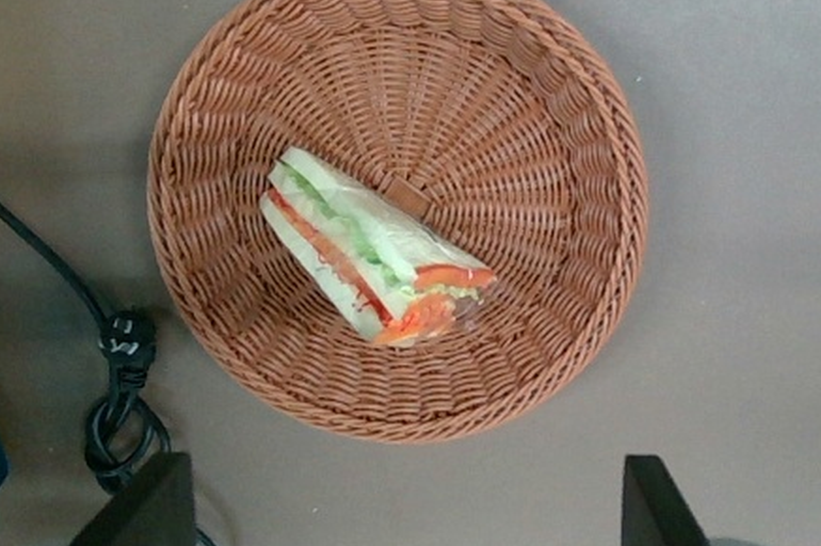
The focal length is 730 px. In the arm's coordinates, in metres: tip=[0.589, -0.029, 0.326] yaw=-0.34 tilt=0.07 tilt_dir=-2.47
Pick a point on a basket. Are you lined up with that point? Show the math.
Basket: pixel (422, 72)
Spot straight below the gripper: (464, 206)
Gap right in the picture ≈ -0.024 m
Gap up in the picture ≈ 0.083 m
Picture right, in the arm's axes = (cos(yaw), sin(yaw)) = (cos(-0.34), sin(-0.34)) = (0.943, -0.333)
Picture up, in the arm's axes = (-sin(yaw), cos(yaw)) = (0.333, 0.943)
Move = gap right * picture right + gap up * picture up = -0.024 * (0.943, -0.333) + 0.083 * (0.333, 0.943) = (0.005, 0.086) m
Target = tip + move = (0.589, -0.029) + (0.005, 0.086) = (0.594, 0.057) m
Length of the move = sqrt(0.005^2 + 0.086^2) = 0.086 m
Lined up (within 0.02 m)? 0.086 >= 0.02, so no
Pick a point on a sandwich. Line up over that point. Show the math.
Sandwich: pixel (398, 283)
Spot straight below the gripper: (464, 206)
Gap right in the picture ≈ -0.030 m
Gap up in the picture ≈ -0.020 m
Picture right, in the arm's axes = (cos(yaw), sin(yaw)) = (cos(-0.34), sin(-0.34)) = (0.943, -0.333)
Picture up, in the arm's axes = (-sin(yaw), cos(yaw)) = (0.333, 0.943)
Move = gap right * picture right + gap up * picture up = -0.030 * (0.943, -0.333) + (-0.020) * (0.333, 0.943) = (-0.035, -0.009) m
Target = tip + move = (0.589, -0.029) + (-0.035, -0.009) = (0.554, -0.038) m
Length of the move = sqrt((-0.035)^2 + (-0.009)^2) = 0.036 m
Already lined up (within 0.02 m)? 0.036 >= 0.02, so no
